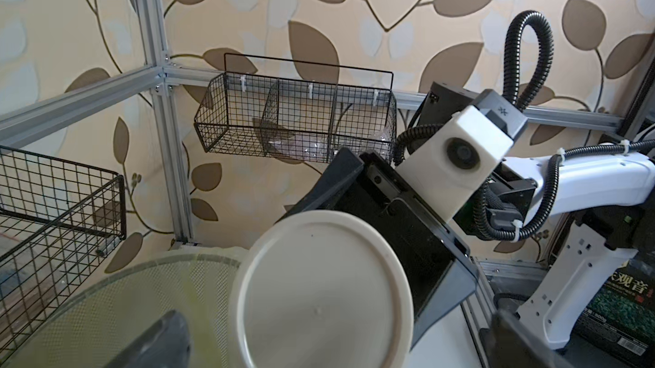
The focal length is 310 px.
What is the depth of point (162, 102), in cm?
66.7
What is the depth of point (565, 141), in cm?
70.4
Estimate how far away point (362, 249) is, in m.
0.135
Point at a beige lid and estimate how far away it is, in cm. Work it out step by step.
Location: (320, 294)
Edges: (231, 322), (412, 314)
Apparent size = sqrt((412 - 231)^2 + (322 - 314)^2) = 181 px
Real size: about 7.6 cm
Depth = focal length * real size / apparent size = 310 * 7.6 / 181 = 13.0 cm
